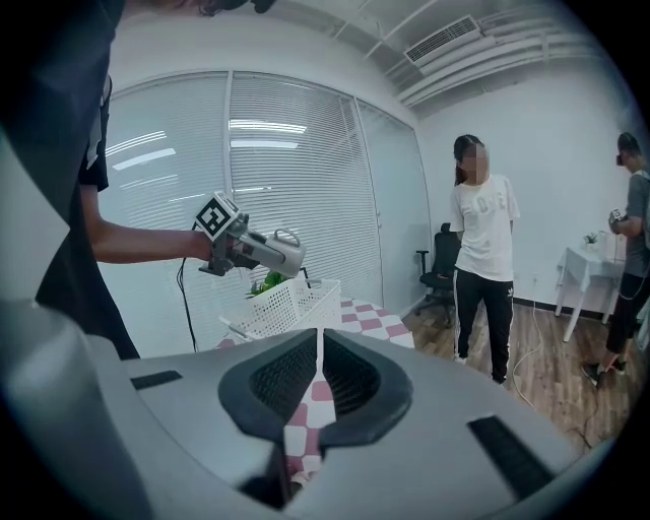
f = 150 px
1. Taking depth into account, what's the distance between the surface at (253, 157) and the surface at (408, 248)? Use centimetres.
164.7
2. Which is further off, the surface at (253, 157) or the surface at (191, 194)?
surface at (253, 157)
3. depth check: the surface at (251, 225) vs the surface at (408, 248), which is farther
surface at (408, 248)
